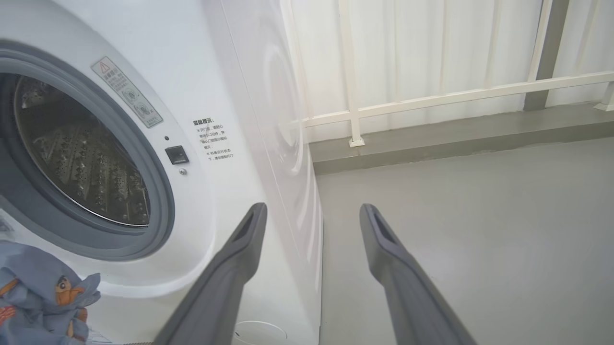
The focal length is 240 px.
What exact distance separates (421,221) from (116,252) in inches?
29.12

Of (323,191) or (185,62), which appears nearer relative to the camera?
(185,62)

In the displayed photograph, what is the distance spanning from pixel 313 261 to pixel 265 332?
164 millimetres

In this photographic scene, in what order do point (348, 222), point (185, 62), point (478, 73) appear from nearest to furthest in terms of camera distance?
point (185, 62), point (348, 222), point (478, 73)

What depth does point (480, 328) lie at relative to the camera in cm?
43.4

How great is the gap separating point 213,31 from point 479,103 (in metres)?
1.242

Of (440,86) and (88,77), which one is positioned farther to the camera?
(440,86)

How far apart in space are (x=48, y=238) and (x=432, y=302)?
562 millimetres

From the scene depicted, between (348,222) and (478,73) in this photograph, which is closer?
(348,222)

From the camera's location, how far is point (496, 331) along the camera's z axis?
1.388 feet

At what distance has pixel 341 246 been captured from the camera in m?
0.690

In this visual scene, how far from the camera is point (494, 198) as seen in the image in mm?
723

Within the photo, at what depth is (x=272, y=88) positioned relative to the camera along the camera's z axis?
351 millimetres

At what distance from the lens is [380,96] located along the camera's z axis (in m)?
1.013

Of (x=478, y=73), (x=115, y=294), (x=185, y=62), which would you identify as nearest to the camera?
(x=185, y=62)

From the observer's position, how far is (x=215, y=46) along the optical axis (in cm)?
20.2

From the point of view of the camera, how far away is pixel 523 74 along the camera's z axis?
3.024ft

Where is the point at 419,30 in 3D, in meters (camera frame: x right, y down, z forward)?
(0.436, -0.548, 0.881)

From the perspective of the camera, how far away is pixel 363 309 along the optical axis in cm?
51.4

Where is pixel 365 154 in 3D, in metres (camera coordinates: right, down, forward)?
(0.255, -0.081, 1.005)

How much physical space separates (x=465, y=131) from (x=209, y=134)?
1099 millimetres

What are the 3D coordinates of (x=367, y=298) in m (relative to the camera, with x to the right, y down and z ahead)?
(0.142, 0.287, 0.534)

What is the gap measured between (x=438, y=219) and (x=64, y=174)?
3.026ft
